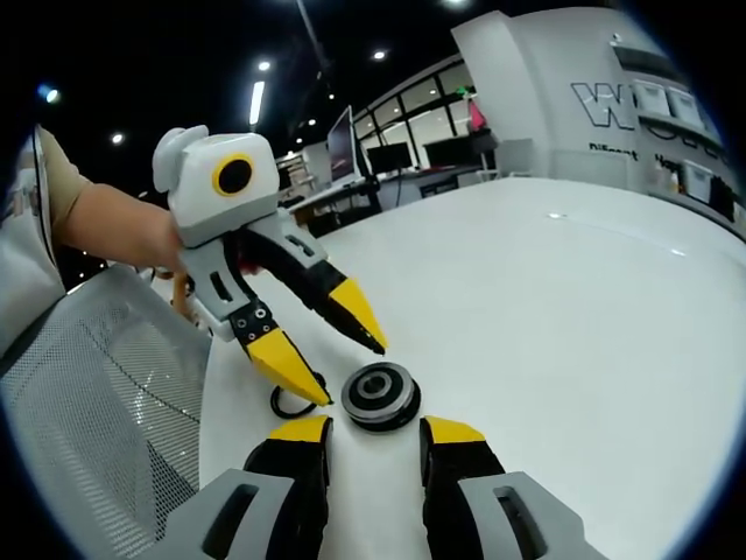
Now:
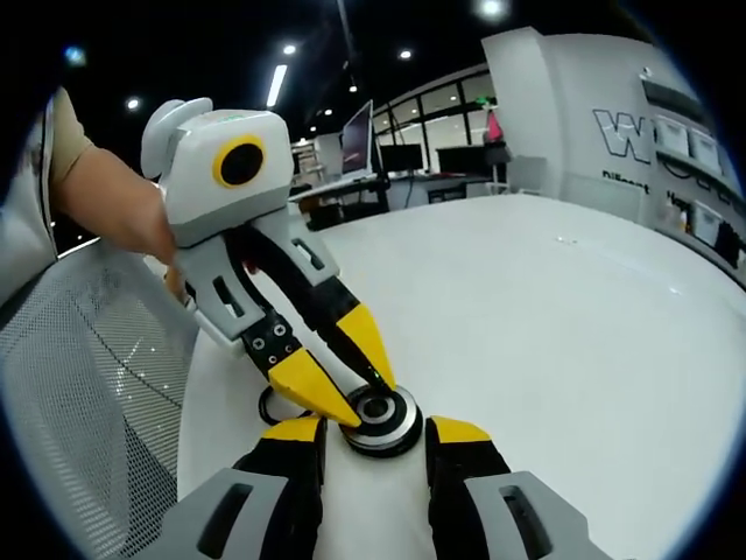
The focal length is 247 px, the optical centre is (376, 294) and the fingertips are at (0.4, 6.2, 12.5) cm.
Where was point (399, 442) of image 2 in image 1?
[396, 415]
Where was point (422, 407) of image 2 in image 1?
[419, 382]
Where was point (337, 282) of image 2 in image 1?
[327, 264]
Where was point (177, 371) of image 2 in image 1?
[195, 394]
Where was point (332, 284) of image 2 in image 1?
[323, 265]
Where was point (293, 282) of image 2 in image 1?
[289, 270]
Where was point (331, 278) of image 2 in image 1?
[321, 261]
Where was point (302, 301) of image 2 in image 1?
[298, 284]
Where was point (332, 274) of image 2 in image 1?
[322, 259]
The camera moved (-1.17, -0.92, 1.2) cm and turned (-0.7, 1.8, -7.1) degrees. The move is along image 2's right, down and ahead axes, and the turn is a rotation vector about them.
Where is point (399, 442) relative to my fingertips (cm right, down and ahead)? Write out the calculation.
Same point in image 1: (396, 415)
Lens distortion: too large to triangulate
Depth ~ 10.4 cm
Right of the camera ~ 1.1 cm
Down from the camera ~ 7.2 cm
From the fingertips = (right, down, depth) - fingertips = (1.1, 7.2, 10.4) - (0.4, 6.2, 12.5) = (0.7, 1.0, -2.1) cm
Would the fingertips close on that exact spot? maybe
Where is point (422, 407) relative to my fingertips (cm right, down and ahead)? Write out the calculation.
Same point in image 1: (419, 382)
Lens distortion: small
Without the rotation = (419, 382) rotated by (0.7, -1.8, 7.1) degrees = (400, 382)
Disparity in y = 382 - 407 = -25 px
Pixels from centre = 382 - 294 = 88 px
Depth = (focal length * move down - pixels from centre * move ahead) / disparity = (247 * (-0.92) - 88 * 1.2) / (-25) = (-227.24 - 105.6) / (-25) = -332.84 / (-25) = 13.3 cm
Right of the camera ~ 2.7 cm
Down from the camera ~ 6.7 cm
From the fingertips = (right, down, depth) - fingertips = (2.7, 6.7, 13.3) - (0.4, 6.2, 12.5) = (2.3, 0.5, 0.8) cm
Would the fingertips close on that exact spot? maybe
